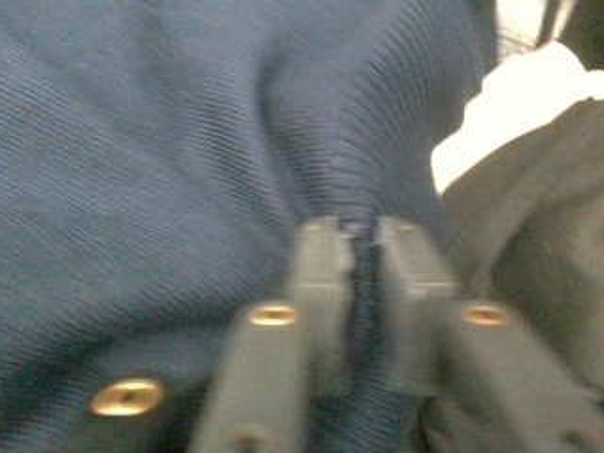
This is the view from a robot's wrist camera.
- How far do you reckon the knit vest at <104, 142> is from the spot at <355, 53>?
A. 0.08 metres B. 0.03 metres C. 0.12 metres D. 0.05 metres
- A. 0.08 metres
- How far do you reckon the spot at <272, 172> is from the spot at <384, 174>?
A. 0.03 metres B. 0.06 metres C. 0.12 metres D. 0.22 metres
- A. 0.03 metres
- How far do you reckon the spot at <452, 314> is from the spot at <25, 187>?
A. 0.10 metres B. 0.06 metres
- A. 0.10 metres
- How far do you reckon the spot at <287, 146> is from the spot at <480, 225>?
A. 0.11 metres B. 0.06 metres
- A. 0.11 metres
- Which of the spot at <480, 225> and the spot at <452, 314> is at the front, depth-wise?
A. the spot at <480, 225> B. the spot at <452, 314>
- B. the spot at <452, 314>
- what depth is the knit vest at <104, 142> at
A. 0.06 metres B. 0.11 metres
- B. 0.11 metres
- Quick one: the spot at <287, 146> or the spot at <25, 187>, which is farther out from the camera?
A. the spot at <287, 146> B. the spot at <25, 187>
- A. the spot at <287, 146>
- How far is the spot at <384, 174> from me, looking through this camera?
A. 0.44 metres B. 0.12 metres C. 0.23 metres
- B. 0.12 metres
